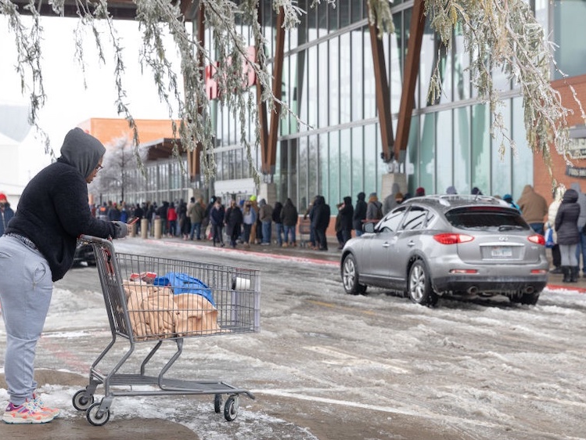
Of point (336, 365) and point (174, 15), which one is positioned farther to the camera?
point (336, 365)

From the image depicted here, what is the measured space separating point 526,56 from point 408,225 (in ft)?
30.0

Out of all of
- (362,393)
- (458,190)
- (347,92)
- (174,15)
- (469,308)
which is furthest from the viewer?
(347,92)

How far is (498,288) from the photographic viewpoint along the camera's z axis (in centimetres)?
1339

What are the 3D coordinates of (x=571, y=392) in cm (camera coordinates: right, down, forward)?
(223, 138, 729)

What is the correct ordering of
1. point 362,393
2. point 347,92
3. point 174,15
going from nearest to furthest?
point 174,15 → point 362,393 → point 347,92

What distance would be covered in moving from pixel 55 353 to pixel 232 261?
16920 millimetres

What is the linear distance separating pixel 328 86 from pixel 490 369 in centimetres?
3336

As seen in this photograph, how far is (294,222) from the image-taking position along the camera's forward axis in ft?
115

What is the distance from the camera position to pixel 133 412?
623 centimetres

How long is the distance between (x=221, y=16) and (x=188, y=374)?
135 inches

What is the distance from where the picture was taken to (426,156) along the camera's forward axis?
108ft

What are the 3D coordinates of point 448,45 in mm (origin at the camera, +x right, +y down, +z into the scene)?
(904, -1011, 5301)

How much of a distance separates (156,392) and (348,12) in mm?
34657

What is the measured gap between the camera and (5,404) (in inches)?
252

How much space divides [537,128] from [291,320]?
22.7ft

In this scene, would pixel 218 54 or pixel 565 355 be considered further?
pixel 565 355

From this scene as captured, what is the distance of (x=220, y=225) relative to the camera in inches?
1429

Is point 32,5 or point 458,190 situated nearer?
point 32,5

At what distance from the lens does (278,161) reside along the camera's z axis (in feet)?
150

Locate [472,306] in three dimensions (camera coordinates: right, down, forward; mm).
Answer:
(2705, 1300, 13716)

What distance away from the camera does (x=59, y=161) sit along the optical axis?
5795 mm

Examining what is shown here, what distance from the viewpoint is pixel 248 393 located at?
6.19 metres
